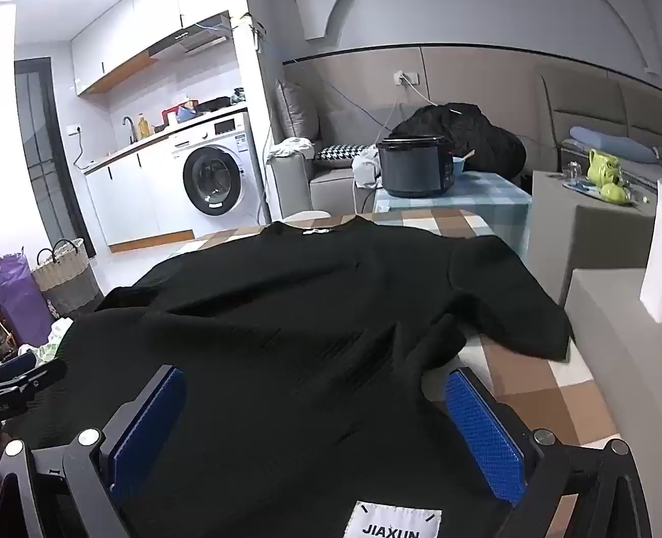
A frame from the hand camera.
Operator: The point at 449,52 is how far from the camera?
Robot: Maybe 2.117 metres.
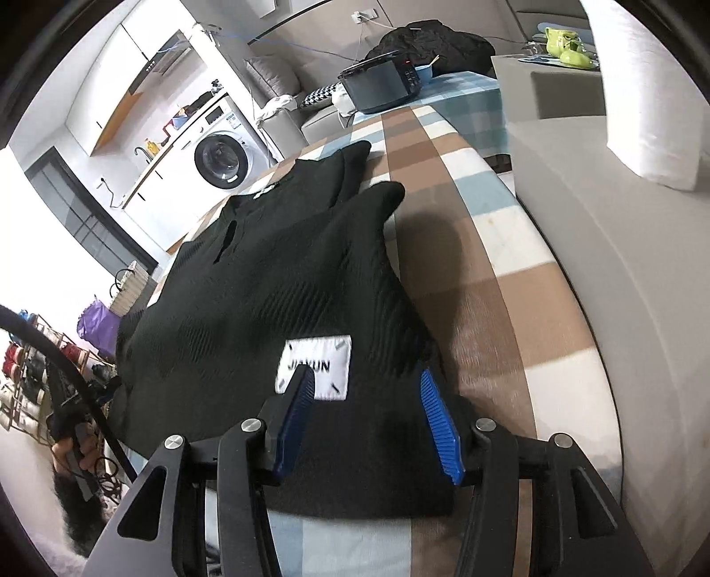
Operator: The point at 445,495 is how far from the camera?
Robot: Maybe 0.111 metres.
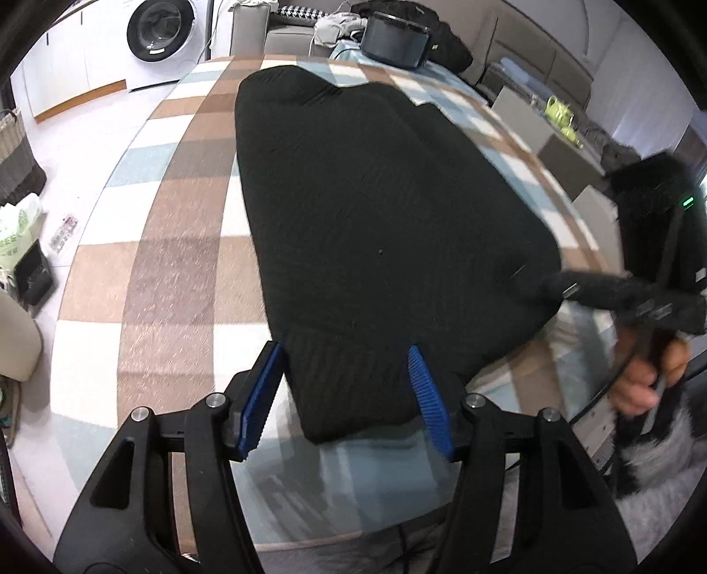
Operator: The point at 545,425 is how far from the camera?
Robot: Maybe 0.055 metres.
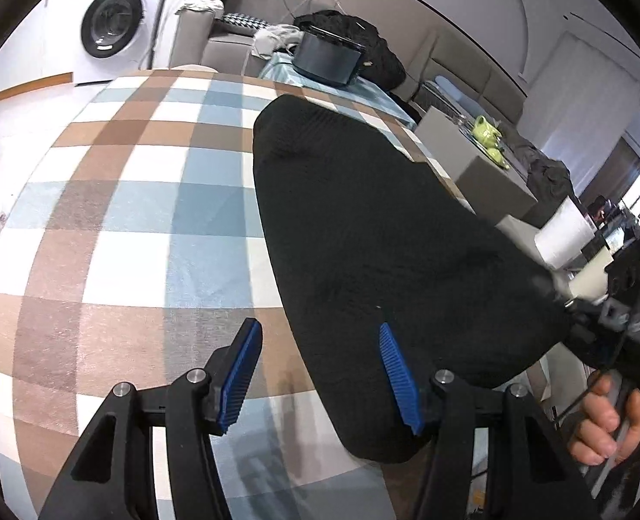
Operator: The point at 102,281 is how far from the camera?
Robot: Maybe 0.164 metres.
